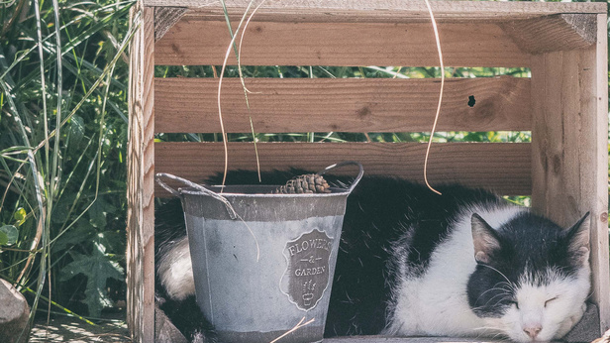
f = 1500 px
Report the depth difference of the wooden crate located at (371, 107) with respect to the galvanized metal bucket located at (263, 257). (in meters) 0.29 m more distance.
the depth at the spot at pixel (233, 322)? (in meters) Roughly 1.30 m from the viewpoint.
How much further from the camera does the spot at pixel (474, 106) appear to be than the spot at pixel (576, 24)? (in meters) I'd say 0.23 m.
Quick one: depth of the spot at pixel (251, 46)? (in meters) Around 1.52 m.
Calculate the distance from the wooden crate located at (371, 107) to the galvanized metal bucket located at (263, 257). (in meters) Estimated: 0.32 m.
How long would a straight line from the spot at pixel (474, 106) to the spot at pixel (233, 322) be? (in meters) My estimate is 0.40 m.
